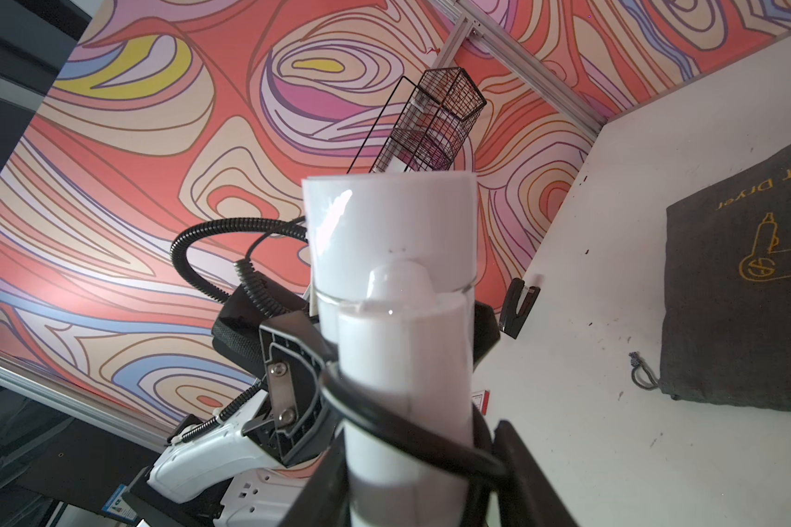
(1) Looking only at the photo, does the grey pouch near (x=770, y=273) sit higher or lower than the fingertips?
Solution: In the photo, the grey pouch near (x=770, y=273) appears higher than the fingertips.
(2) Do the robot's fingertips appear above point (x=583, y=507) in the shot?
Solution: Yes.
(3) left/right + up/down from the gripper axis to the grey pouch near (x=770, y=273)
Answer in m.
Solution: It's 0.307 metres right and 0.046 metres down in the gripper's frame.
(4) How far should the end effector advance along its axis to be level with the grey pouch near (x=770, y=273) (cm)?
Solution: 18.7 centimetres from the fingertips.
